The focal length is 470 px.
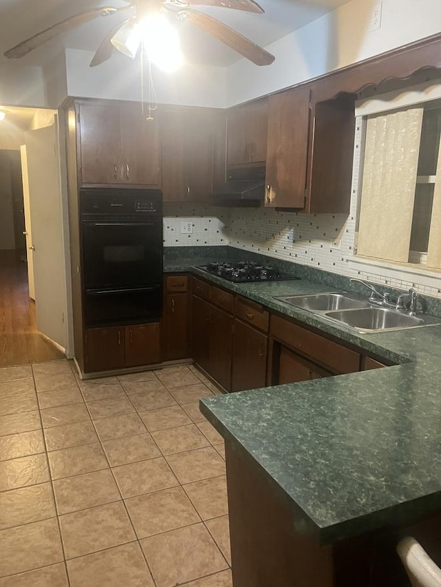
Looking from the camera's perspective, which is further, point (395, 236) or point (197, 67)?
point (197, 67)

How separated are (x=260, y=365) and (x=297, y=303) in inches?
18.6

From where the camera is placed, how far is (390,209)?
8.54ft

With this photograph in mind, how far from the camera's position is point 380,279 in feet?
9.11

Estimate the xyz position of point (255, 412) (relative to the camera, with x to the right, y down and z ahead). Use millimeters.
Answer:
(102, 348, 1366)

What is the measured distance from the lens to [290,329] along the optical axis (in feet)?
8.71

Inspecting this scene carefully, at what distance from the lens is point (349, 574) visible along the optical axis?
3.43ft

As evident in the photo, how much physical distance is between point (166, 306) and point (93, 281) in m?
0.67

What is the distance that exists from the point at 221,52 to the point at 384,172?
159 centimetres

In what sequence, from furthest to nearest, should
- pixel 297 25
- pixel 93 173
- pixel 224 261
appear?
pixel 224 261, pixel 93 173, pixel 297 25

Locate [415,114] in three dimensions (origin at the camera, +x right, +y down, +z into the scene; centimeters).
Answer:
(99, -91, 238)

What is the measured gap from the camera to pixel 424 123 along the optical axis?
2.46 m

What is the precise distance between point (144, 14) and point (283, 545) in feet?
6.23

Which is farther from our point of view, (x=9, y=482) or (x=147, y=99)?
(x=147, y=99)

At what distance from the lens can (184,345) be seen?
4.19 meters

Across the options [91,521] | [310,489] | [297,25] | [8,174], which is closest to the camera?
[310,489]

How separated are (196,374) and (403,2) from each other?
9.80 feet

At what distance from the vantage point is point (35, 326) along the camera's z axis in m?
5.30

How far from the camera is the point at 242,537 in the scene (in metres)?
1.44

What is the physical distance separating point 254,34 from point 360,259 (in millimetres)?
1577

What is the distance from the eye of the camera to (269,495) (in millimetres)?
1242

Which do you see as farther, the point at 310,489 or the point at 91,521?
the point at 91,521

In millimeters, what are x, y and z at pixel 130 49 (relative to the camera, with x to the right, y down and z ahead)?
(-397, -1080, 2064)
